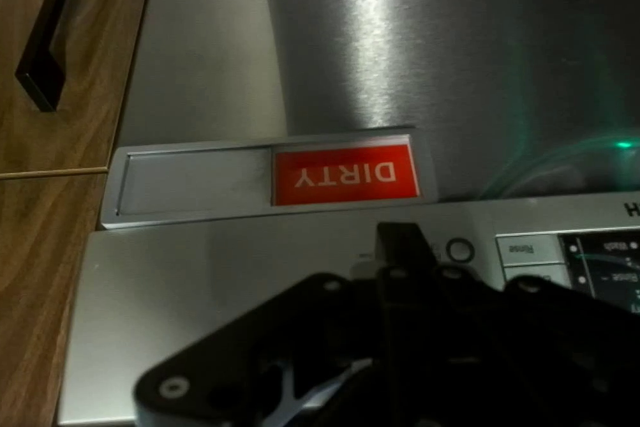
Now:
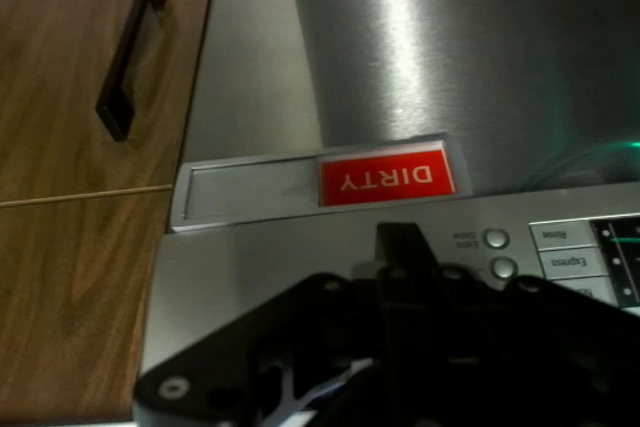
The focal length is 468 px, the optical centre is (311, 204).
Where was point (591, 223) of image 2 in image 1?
[559, 237]
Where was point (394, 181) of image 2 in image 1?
[354, 178]
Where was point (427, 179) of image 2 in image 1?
[390, 177]
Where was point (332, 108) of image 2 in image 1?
[290, 89]
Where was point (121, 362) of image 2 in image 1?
[42, 375]
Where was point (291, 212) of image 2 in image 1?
[239, 211]
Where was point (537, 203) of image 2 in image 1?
[505, 212]
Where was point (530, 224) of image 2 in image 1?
[497, 236]
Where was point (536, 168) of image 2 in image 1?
[505, 170]
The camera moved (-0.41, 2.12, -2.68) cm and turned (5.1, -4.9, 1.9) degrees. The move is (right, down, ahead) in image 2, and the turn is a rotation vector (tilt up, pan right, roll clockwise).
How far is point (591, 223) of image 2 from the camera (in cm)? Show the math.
Same point in image 1: (559, 237)
Lens distortion: small
With the camera's turn undone = (559, 237) rotated by (-5.1, 4.9, -1.9) degrees = (617, 273)
Parallax in y = 273 - 223 = 50 px
Pixels from centre = 273 - 204 = 69 px
Depth = (focal length * move down - pixels from centre * move ahead) / parallax = (468 * 2.12 - 69 * (-2.68)) / 50 = (992.16 - (-184.92)) / 50 = 1177.08 / 50 = 23.5 cm
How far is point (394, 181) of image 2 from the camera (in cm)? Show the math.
Same point in image 1: (354, 178)
Lens distortion: small
With the camera's turn undone = (354, 178) rotated by (-5.1, 4.9, -1.9) degrees = (395, 218)
Parallax in y = 218 - 181 = 37 px
Pixels from centre = 218 - 204 = 14 px
Depth = (focal length * move down - pixels from centre * move ahead) / parallax = (468 * 2.12 - 14 * (-2.68)) / 37 = (992.16 - (-37.52)) / 37 = 1029.68 / 37 = 27.8 cm
